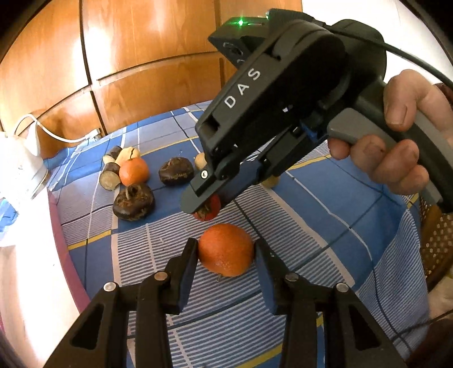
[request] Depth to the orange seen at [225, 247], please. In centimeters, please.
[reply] 10.4 cm.
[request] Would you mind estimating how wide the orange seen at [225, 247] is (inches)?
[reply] 1.5 in.
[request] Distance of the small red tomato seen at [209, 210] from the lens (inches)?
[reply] 5.3 in.
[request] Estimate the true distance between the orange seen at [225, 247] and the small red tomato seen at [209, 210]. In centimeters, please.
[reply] 3.9 cm.
